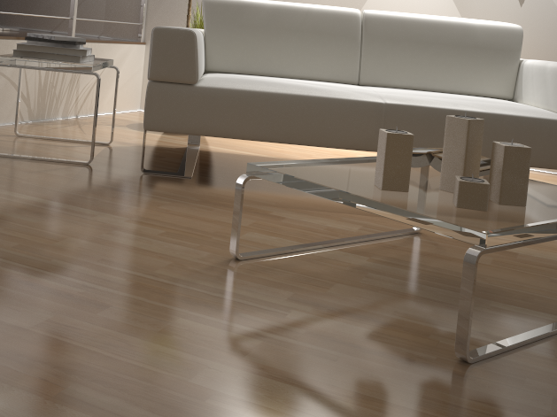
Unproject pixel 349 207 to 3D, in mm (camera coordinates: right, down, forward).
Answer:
(249, -8, 2844)

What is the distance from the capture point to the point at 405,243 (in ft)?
8.00

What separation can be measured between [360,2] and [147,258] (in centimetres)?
283

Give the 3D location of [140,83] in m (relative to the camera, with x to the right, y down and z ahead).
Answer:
(-0.90, -0.80, 4.97)

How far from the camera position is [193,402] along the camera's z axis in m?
1.31

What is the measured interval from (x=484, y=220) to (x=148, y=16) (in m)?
3.68

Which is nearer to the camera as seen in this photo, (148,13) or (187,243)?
(187,243)

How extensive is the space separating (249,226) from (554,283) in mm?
856

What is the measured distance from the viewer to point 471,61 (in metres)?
3.48

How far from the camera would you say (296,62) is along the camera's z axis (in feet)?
11.2

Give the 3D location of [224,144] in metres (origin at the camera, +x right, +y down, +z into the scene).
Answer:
(-0.27, -0.32, 3.98)

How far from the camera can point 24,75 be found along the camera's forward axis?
3.89m

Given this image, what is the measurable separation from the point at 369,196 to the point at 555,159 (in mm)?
1431

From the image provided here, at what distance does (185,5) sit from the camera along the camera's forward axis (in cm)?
478

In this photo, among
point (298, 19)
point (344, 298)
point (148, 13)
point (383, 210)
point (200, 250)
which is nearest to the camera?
point (383, 210)

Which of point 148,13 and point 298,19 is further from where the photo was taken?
point 148,13

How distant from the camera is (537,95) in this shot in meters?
3.27

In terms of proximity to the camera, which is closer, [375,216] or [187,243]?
[187,243]

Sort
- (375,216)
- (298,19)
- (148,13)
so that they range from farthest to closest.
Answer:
(148,13), (298,19), (375,216)

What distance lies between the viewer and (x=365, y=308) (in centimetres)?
184

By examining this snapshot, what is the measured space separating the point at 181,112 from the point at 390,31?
3.78 ft

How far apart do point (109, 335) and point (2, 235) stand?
681 mm

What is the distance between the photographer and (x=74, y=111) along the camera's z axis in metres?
4.37
